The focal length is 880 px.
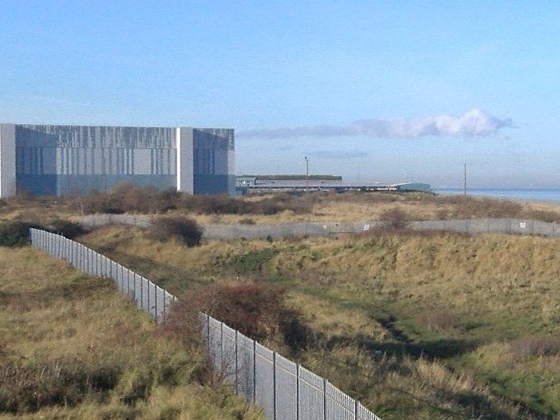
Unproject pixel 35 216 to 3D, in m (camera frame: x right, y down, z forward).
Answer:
(-18.57, 0.52, 66.60)

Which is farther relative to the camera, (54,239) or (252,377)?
(54,239)

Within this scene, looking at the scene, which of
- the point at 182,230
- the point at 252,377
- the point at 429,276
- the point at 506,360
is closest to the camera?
the point at 252,377

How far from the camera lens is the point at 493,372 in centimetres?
2111

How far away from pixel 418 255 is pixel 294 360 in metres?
31.6

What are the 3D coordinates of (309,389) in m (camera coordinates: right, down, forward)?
(0.37, 2.24, 10.91)

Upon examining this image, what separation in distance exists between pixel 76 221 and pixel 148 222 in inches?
250

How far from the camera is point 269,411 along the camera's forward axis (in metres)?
12.4

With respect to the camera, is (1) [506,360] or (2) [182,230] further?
(2) [182,230]

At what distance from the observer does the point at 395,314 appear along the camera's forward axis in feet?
100

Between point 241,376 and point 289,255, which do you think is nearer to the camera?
point 241,376

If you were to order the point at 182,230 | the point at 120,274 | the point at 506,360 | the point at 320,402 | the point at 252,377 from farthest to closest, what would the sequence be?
1. the point at 182,230
2. the point at 120,274
3. the point at 506,360
4. the point at 252,377
5. the point at 320,402

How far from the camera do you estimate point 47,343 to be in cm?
1912

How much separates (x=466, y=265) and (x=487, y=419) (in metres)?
29.8

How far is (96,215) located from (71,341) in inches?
1868

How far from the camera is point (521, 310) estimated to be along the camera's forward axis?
98.9 ft

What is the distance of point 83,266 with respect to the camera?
3435 centimetres

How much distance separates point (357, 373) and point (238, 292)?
14.5ft

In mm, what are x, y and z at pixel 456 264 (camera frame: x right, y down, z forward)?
(8940, 2754, 44329)

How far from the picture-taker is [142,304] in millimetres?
23848

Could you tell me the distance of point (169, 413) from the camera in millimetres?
13017

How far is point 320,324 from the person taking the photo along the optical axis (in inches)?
973

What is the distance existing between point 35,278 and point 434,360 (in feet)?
55.8
